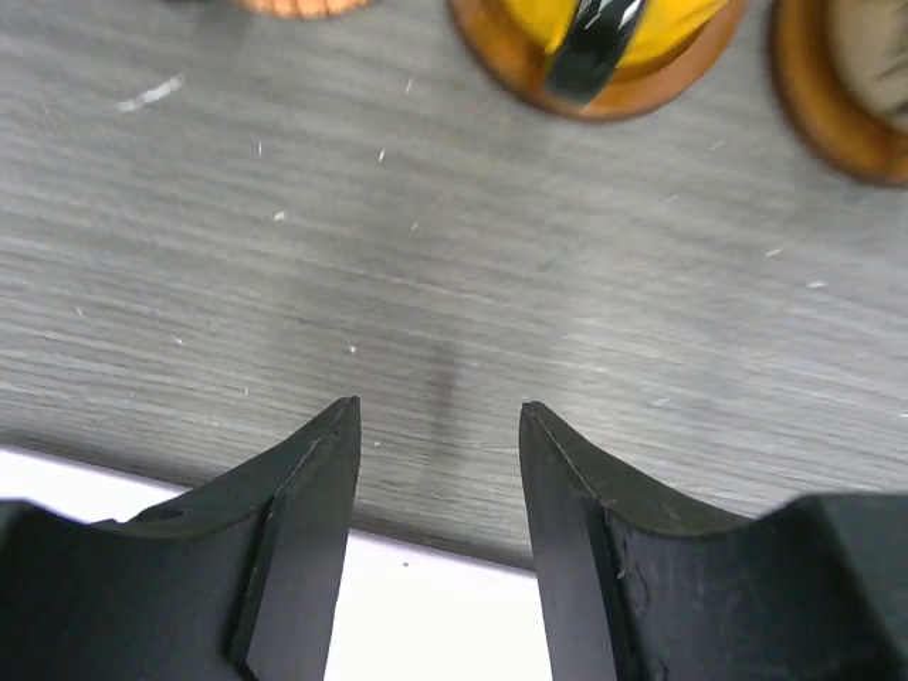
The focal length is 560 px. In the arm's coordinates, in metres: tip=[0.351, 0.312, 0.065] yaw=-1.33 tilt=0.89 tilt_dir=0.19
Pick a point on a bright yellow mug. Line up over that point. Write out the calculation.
Bright yellow mug: at (590, 39)
Spot straight below the gripper: (431, 398)
Offset right in the picture ≈ 0.032 m
Offset up in the picture ≈ 0.086 m
Picture right, in the arm's axes = (cos(yaw), sin(yaw)) = (cos(-1.33), sin(-1.33)) = (0.238, -0.971)
Picture up, in the arm's axes = (-sin(yaw), cos(yaw)) = (0.971, 0.238)
Move = offset right * picture right + offset up * picture up = 0.032 * (0.238, -0.971) + 0.086 * (0.971, 0.238) = (0.091, -0.011) m
New position = tip + move = (0.351, 0.312) + (0.091, -0.011) = (0.442, 0.301) m
Distance to move = sqrt(0.091^2 + (-0.011)^2) = 0.092 m
Lined up before moving (within 0.02 m)? 0.092 >= 0.02, so no
